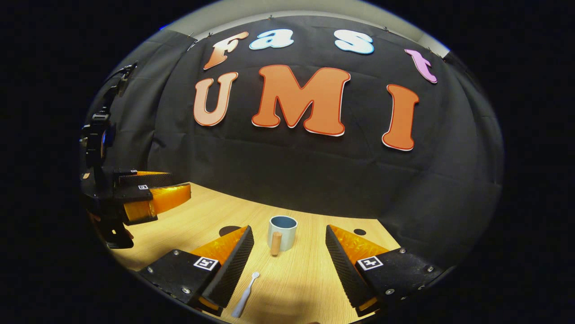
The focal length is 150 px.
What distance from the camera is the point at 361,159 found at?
55.5 centimetres

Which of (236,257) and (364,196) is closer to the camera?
(236,257)

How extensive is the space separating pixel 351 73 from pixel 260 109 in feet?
1.497

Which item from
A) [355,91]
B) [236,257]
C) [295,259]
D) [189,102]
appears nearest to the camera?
[236,257]

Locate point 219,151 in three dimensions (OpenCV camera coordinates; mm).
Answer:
(-377, -89, 724)

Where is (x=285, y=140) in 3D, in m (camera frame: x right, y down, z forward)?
(-0.013, -0.124, 0.619)

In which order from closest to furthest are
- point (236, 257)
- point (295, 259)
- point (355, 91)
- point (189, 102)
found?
1. point (236, 257)
2. point (295, 259)
3. point (355, 91)
4. point (189, 102)

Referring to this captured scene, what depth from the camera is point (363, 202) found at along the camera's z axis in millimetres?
599

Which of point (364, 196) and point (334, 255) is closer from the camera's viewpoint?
point (334, 255)

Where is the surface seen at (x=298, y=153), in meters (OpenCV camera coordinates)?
(0.047, -0.061, 0.618)

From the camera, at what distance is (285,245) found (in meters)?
0.388

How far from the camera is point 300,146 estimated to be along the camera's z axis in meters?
0.609

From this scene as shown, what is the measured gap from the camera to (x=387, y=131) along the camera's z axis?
1.614 feet

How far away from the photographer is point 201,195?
0.694 m

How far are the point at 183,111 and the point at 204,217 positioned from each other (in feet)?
2.633

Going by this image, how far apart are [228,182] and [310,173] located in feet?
1.505

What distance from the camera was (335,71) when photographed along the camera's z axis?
1.553 ft

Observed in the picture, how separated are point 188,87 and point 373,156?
1232mm

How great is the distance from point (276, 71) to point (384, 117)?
1.772 feet

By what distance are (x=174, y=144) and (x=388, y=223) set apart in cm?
148.1

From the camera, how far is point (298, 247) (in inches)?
16.70

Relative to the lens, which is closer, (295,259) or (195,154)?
(295,259)

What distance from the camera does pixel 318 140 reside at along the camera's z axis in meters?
0.582
